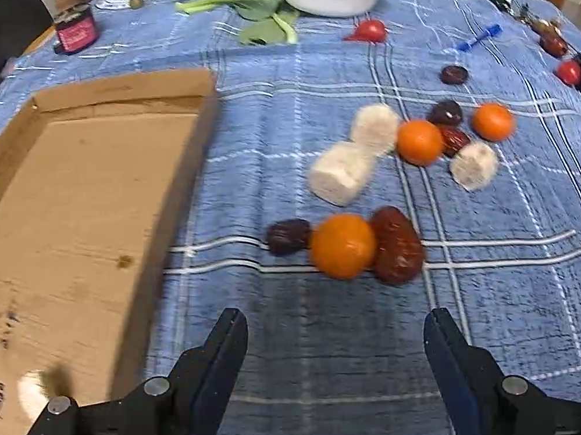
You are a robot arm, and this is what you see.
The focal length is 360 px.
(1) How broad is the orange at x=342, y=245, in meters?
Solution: 0.033
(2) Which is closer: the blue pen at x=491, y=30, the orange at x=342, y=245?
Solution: orange
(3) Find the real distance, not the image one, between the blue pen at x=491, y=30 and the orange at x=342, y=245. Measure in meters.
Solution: 0.389
